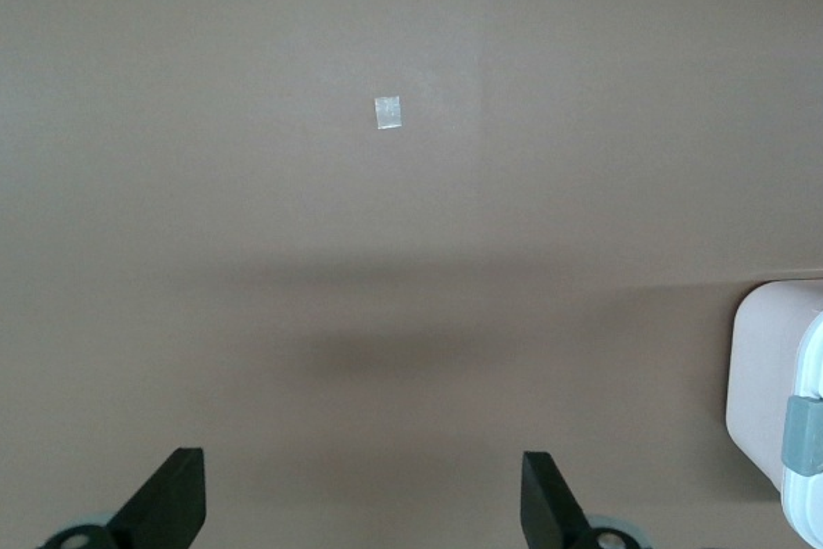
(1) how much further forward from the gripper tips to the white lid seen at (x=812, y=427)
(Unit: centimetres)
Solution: 26 centimetres more.
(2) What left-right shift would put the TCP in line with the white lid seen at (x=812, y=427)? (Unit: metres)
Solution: Looks like 0.35 metres right.
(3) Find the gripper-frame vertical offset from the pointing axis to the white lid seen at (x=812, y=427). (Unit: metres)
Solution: Move 0.10 metres down.
